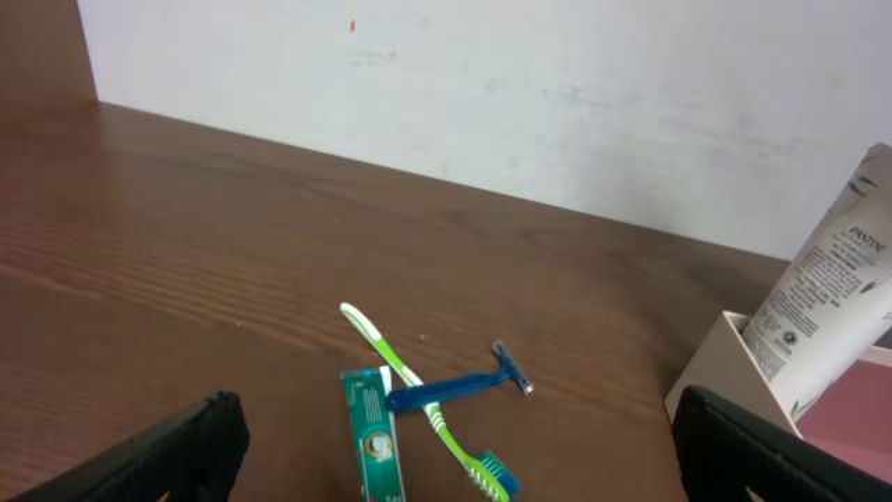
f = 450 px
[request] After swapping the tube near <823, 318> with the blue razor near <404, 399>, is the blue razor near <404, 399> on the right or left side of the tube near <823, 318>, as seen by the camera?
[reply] right
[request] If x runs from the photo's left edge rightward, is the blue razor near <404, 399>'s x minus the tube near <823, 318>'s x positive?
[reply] no
